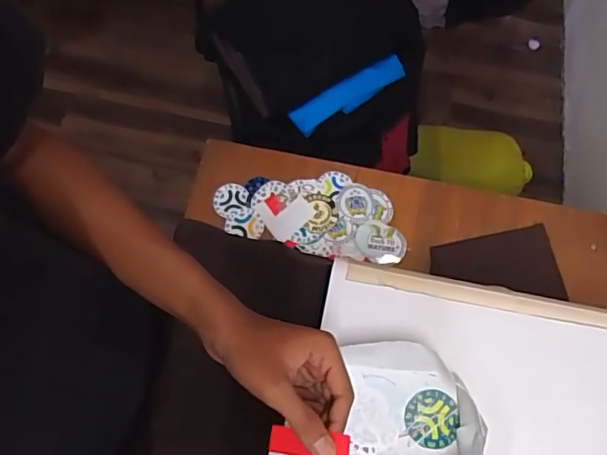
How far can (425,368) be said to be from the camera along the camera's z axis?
568 mm

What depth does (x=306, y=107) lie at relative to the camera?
101.0 centimetres

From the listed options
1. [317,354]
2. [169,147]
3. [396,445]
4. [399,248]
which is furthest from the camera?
[169,147]

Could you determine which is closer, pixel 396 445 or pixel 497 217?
pixel 396 445

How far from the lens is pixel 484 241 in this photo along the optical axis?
2.591ft

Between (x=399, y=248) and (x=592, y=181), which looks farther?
(x=592, y=181)

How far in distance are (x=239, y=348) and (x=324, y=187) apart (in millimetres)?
442

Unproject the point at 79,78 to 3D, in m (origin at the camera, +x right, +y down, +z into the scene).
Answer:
(-0.746, -0.497, 1.765)

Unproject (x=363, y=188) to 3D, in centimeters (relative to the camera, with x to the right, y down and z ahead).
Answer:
(9.3, -6.1, 81.5)

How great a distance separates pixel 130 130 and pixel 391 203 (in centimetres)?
119.7

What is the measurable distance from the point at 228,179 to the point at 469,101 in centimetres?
130.0

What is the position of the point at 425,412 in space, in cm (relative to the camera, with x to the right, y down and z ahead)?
(12.9, 19.5, 55.4)

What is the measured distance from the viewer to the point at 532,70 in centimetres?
187.2

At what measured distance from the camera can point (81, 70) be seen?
1767 millimetres

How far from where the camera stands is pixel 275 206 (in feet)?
2.623

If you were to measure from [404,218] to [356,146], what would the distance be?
25.2 centimetres

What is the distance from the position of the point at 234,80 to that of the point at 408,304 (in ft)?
2.098

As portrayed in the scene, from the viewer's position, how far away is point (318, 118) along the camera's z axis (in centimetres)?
101.0

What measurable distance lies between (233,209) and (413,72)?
0.488m

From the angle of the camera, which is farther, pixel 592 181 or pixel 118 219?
pixel 592 181

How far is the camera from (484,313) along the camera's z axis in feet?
1.936

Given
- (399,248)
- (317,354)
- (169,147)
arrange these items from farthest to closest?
1. (169,147)
2. (399,248)
3. (317,354)

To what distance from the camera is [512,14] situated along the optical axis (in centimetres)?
193.1
